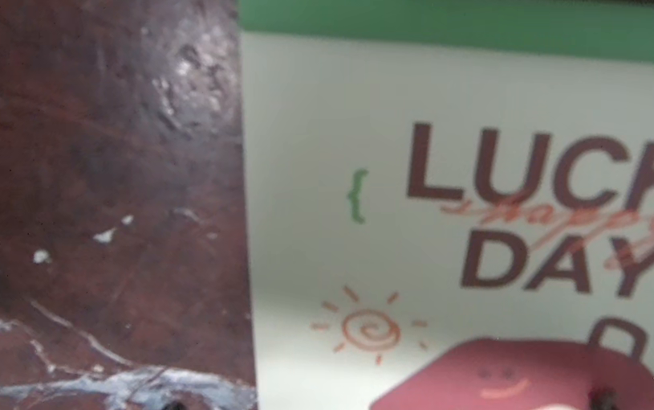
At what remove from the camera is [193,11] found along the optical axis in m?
0.08

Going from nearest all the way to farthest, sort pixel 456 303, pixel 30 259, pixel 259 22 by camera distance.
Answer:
pixel 259 22 < pixel 456 303 < pixel 30 259

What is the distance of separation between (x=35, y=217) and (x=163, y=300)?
0.03 metres

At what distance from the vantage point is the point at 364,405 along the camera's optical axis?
0.338ft

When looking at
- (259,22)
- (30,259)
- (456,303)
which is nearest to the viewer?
(259,22)

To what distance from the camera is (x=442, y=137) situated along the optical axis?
0.224 ft

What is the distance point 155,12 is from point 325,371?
0.203 ft

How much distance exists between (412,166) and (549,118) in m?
0.02

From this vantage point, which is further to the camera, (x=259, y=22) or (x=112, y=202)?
(x=112, y=202)

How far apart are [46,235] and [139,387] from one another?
0.04 meters

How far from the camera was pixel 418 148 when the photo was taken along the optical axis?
7.0 cm

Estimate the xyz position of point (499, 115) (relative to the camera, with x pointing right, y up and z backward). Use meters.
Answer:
(0.022, 0.011, -0.065)

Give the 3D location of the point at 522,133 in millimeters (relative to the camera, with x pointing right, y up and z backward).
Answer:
(25, 9, -66)

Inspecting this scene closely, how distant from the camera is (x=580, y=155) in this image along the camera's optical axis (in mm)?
67

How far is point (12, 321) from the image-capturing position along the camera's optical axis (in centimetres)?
12.7

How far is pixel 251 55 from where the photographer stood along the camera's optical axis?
6.5 cm

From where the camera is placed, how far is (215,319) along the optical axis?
4.64 inches

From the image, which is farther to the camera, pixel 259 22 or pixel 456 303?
pixel 456 303

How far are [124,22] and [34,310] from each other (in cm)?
6.8

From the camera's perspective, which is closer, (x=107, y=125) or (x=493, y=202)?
(x=493, y=202)

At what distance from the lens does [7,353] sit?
133mm

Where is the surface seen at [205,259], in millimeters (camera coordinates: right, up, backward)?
(-22, -9, -108)
